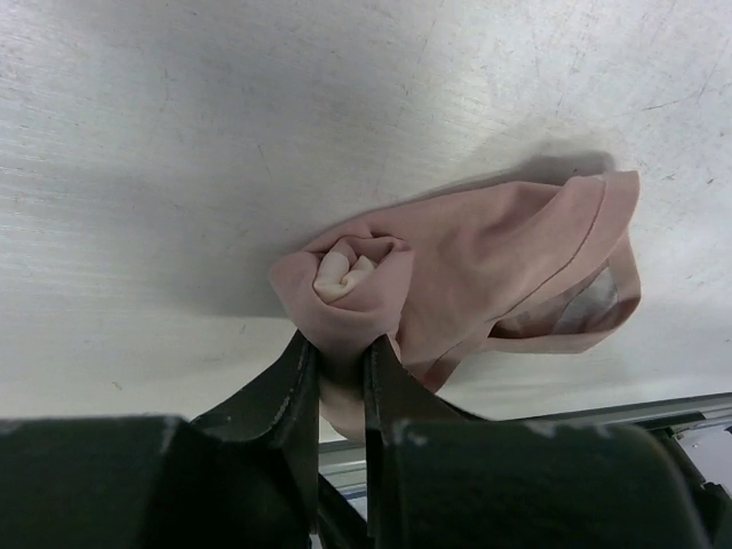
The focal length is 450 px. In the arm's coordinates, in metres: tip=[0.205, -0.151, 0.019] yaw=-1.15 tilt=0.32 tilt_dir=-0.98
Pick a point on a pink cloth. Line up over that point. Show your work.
Pink cloth: at (519, 265)
Where the gripper would land: (348, 331)
Gap right in the image ≈ 0.052 m
Gap up in the image ≈ 0.024 m
Image right, in the arm's axes = (cos(yaw), sin(yaw)) = (cos(-1.15), sin(-1.15)) = (0.408, -0.913)
Image up, in the arm's axes = (-sin(yaw), cos(yaw)) = (0.913, 0.408)
Move = gap right × image right + gap up × image up = 0.052 × (0.408, -0.913) + 0.024 × (0.913, 0.408) = (0.043, -0.038) m
Goal = tip + move = (0.205, -0.151) + (0.043, -0.038) = (0.248, -0.189) m
Distance to move = √(0.043² + (-0.038)²) = 0.057 m
Lined up before moving (within 0.02 m)? 0.057 ≥ 0.02, so no
